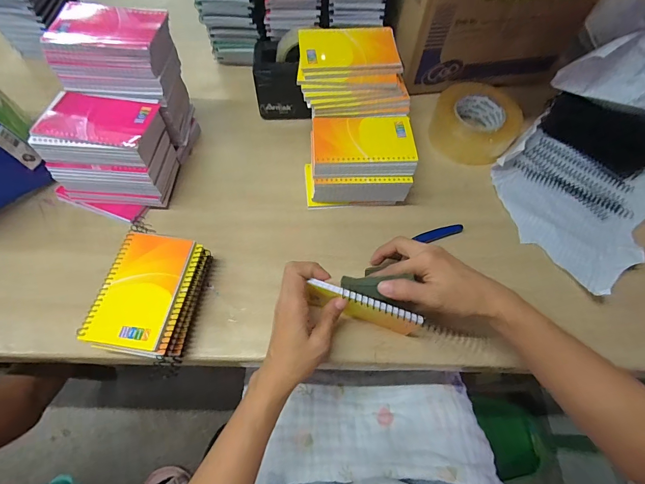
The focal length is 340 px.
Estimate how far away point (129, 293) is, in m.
0.379
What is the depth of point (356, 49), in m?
0.464
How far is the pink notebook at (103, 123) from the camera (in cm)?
42.3
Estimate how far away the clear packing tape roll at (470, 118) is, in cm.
53.7
